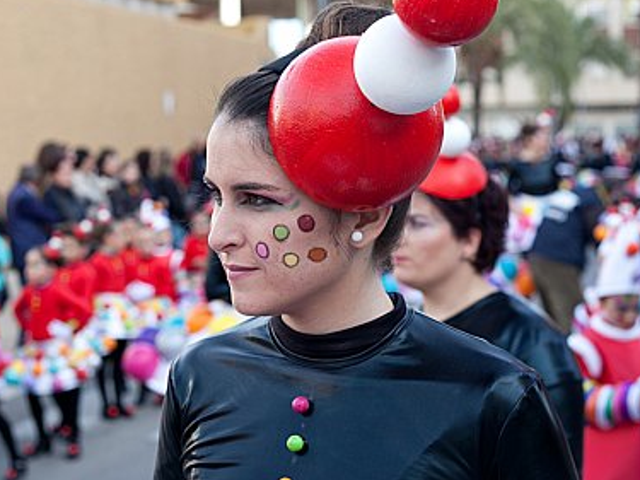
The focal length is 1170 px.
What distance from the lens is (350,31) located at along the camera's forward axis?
6.10 ft

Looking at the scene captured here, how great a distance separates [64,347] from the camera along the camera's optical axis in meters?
7.71

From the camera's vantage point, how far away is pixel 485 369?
1.79m

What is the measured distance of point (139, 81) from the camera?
2255cm

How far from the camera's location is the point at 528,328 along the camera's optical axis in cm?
314

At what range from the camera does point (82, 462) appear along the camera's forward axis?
7.68 metres

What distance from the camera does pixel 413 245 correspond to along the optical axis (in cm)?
324

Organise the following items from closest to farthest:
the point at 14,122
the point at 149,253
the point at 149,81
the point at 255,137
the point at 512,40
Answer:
the point at 255,137 → the point at 149,253 → the point at 14,122 → the point at 149,81 → the point at 512,40

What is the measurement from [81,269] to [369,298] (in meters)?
6.49

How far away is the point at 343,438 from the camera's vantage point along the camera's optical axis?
5.84ft

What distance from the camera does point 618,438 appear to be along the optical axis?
465 centimetres

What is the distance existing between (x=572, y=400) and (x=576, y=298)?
6745 mm

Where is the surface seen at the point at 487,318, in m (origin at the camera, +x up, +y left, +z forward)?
(-0.21, -0.45, 3.20)

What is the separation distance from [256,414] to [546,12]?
3776cm

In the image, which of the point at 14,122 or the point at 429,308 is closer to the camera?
the point at 429,308

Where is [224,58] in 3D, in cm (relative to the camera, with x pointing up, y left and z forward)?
(434, 229, 2786)

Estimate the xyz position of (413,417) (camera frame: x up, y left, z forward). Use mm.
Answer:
(-266, -140, 1764)

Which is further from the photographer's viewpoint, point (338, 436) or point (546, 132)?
point (546, 132)

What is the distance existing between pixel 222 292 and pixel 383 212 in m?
4.92

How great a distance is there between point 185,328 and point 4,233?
5.11 meters

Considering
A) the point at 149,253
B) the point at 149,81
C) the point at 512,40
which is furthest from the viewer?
the point at 512,40

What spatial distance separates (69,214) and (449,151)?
7.58m

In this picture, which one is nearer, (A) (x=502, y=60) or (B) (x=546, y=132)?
(B) (x=546, y=132)
